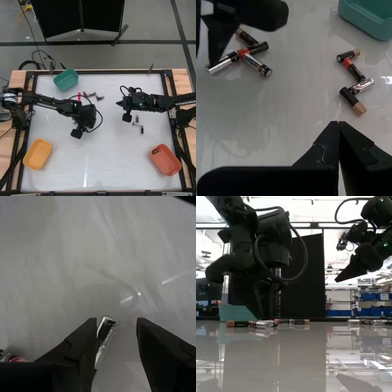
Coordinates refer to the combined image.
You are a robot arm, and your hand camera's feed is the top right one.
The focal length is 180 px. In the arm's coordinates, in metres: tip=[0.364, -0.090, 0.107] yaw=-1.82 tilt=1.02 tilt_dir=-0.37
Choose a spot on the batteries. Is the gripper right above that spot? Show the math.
Batteries: pixel (245, 57)
Spot straight below the gripper: (310, 175)
Error right in the picture ≈ -0.108 m
Error up in the picture ≈ 0.159 m
Picture right, in the arm's axes = (cos(yaw), sin(yaw)) = (cos(-1.82), sin(-1.82)) = (-0.247, -0.969)
Picture up, in the arm's axes = (-sin(yaw), cos(yaw)) = (0.969, -0.247)
Move = error right · picture right + error up · picture up = -0.108 · (-0.247, -0.969) + 0.159 · (0.969, -0.247) = (0.181, 0.065) m
Target = tip + move = (0.364, -0.090) + (0.181, 0.065) = (0.545, -0.025) m
Distance to move = √(0.181² + 0.065²) = 0.192 m
Lined up (within 0.02 m)? 0.192 ≥ 0.02, so no
